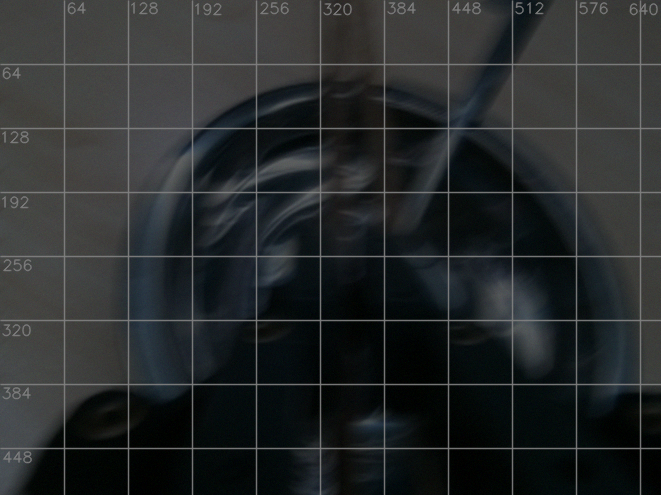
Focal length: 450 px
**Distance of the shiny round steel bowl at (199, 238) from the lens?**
12.6 cm

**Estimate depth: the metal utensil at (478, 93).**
15.0 cm

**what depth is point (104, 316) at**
14.8 cm

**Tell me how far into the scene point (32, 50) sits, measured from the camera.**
18.8 cm

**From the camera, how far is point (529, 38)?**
27.1 cm

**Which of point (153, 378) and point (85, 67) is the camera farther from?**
point (85, 67)

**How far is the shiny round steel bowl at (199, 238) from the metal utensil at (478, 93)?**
10.1 cm

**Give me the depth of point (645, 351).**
19.4 cm

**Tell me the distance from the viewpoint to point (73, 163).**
16.9 cm

